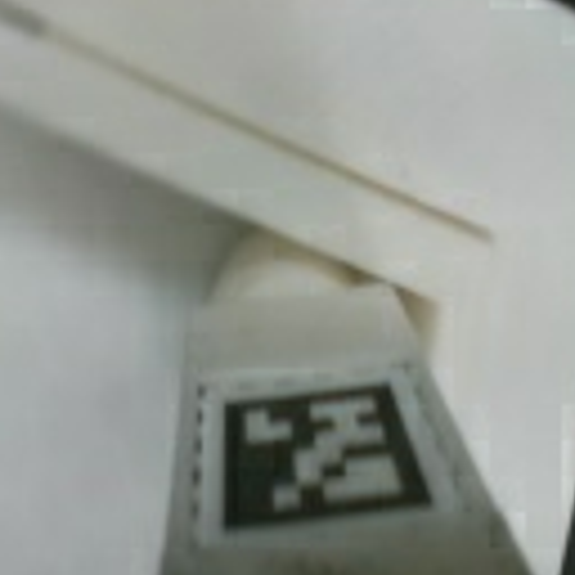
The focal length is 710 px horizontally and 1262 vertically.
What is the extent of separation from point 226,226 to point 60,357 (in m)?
0.035

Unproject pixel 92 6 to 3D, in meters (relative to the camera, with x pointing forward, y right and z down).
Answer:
(0.105, -0.028, -0.023)

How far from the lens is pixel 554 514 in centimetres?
11.8

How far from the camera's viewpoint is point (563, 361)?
0.115 m

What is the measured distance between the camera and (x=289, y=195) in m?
0.110

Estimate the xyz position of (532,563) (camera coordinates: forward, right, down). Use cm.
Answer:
(11.9, 4.1, 2.6)

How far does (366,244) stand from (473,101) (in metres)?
0.020

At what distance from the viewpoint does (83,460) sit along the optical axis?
13.9cm

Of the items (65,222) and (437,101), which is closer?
(437,101)

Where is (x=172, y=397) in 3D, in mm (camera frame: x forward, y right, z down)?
(139, -23, 12)

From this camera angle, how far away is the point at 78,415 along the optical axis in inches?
5.44

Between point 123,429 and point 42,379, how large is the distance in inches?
0.64

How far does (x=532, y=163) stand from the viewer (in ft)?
0.365

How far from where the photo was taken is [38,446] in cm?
13.8

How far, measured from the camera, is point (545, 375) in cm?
11.5

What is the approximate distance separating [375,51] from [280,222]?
0.020 meters

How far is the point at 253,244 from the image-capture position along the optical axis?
131 mm

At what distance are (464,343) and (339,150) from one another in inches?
1.06

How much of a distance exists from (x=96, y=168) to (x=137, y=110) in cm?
2.9

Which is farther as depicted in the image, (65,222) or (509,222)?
(65,222)
